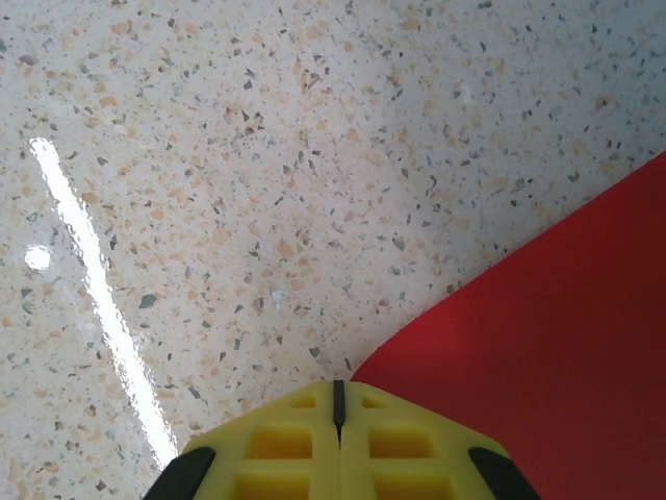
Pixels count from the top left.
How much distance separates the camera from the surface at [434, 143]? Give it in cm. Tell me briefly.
The depth of the surface at [434, 143] is 12 centimeters.
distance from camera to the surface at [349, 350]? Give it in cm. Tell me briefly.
The range from the camera to the surface at [349, 350] is 12 centimeters.
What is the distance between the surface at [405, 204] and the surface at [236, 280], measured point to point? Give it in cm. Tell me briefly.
Straight-line distance, the surface at [405, 204] to the surface at [236, 280]: 5 centimeters.
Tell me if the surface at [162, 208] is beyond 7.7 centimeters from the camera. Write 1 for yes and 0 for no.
1
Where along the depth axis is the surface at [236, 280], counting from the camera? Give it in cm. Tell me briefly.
The estimated depth of the surface at [236, 280] from the camera is 12 centimeters.
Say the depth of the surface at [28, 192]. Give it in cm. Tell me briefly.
Seen from the camera, the surface at [28, 192] lies at a depth of 11 centimeters.
